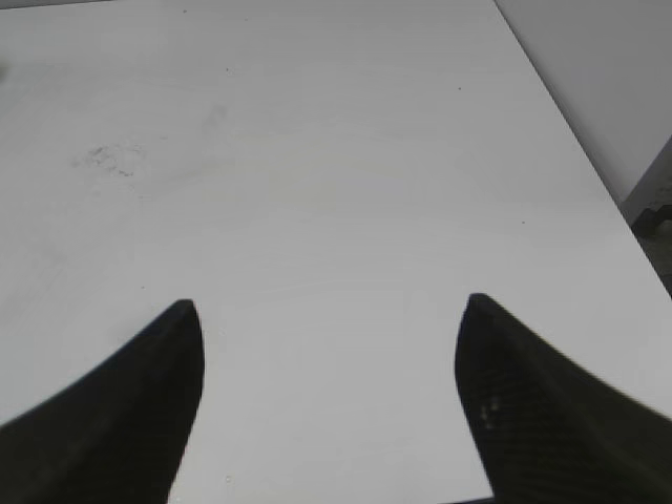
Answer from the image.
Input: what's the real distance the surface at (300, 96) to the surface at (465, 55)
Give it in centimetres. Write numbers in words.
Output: nineteen centimetres
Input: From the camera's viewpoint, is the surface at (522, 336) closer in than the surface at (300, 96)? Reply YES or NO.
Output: YES
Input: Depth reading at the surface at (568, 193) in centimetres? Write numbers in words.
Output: forty-four centimetres
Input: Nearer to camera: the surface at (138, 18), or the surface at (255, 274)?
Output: the surface at (255, 274)
